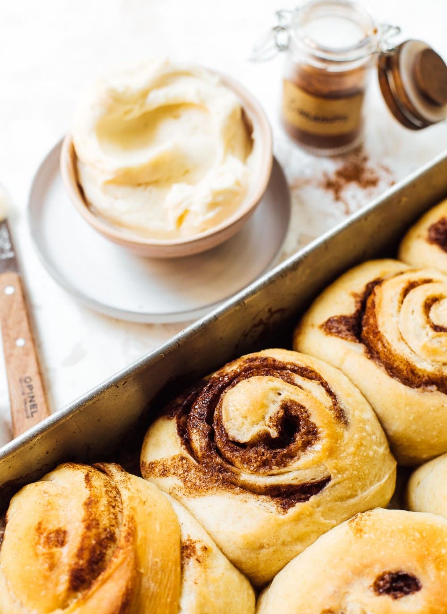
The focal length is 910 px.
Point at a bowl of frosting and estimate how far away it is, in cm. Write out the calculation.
Pixel: (168, 157)
Endpoints: (61, 164), (271, 152)
Apparent size = sqrt((271 - 61)^2 + (164 - 152)^2) = 210 px
Actual size ≈ 11.2 cm
Depth = focal length * actual size / apparent size = 910 * 11.2 / 210 = 48.5 cm
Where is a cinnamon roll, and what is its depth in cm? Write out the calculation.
Pixel: (270, 456)
Endpoints: (141, 463), (388, 450)
Apparent size = sqrt((388 - 141)^2 + (463 - 450)^2) = 247 px
Actual size ≈ 10.8 cm
Depth = focal length * actual size / apparent size = 910 * 10.8 / 247 = 39.8 cm
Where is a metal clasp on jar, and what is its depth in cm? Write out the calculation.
Pixel: (273, 38)
Endpoints: (258, 61), (294, 9)
Apparent size = sqrt((294 - 258)^2 + (61 - 9)^2) = 63 px
Actual size ≈ 3.7 cm
Depth = focal length * actual size / apparent size = 910 * 3.7 / 63 = 53.4 cm
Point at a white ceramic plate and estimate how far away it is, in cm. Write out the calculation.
Pixel: (144, 275)
Endpoints: (37, 249), (271, 264)
Apparent size = sqrt((271 - 37)^2 + (264 - 249)^2) = 234 px
Actual size ≈ 13.1 cm
Depth = focal length * actual size / apparent size = 910 * 13.1 / 234 = 50.9 cm
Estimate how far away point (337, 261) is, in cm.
46.5
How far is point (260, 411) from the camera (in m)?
0.397
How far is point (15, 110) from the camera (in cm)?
57.7
